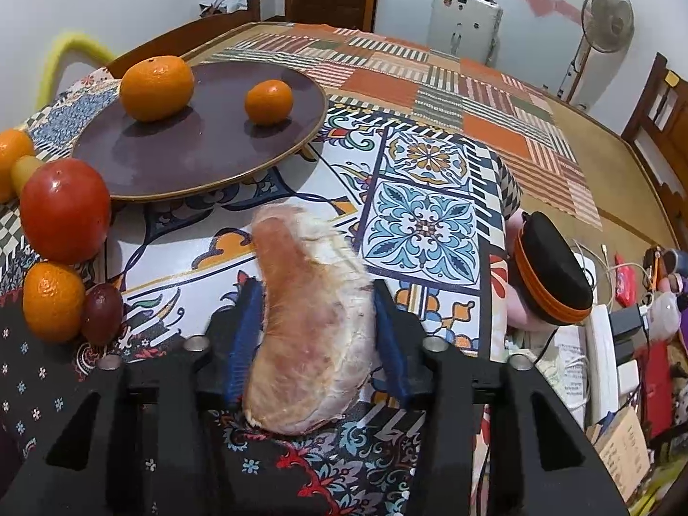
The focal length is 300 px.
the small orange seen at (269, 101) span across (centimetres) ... 3.3
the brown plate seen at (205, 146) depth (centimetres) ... 18.7
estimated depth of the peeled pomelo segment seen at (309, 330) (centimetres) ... 9.3
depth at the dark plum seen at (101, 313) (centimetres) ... 9.7
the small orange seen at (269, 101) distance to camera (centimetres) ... 18.2
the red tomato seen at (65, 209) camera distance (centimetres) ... 9.0
